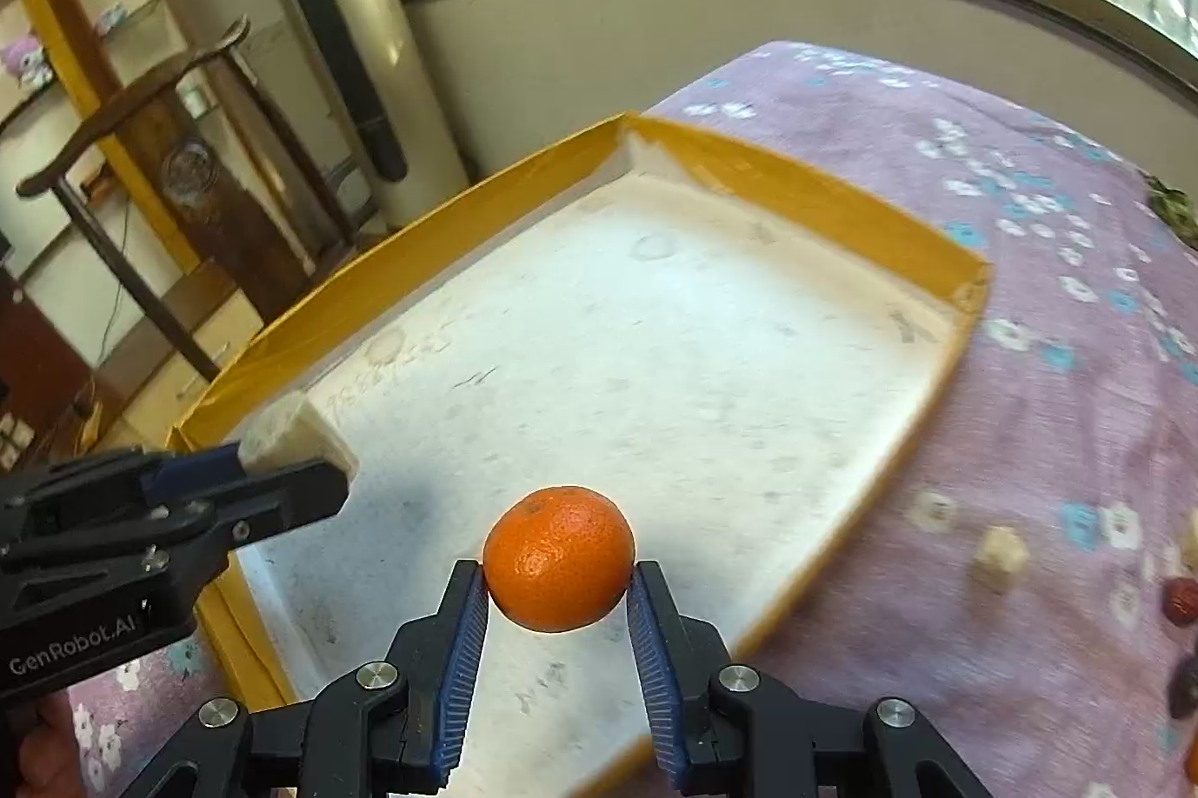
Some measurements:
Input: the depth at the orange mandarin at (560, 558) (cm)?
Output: 10.7 cm
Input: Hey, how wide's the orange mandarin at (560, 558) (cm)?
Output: 3.3 cm
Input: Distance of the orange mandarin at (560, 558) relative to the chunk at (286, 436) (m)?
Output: 0.090 m
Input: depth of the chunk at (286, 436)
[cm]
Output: 14.3 cm
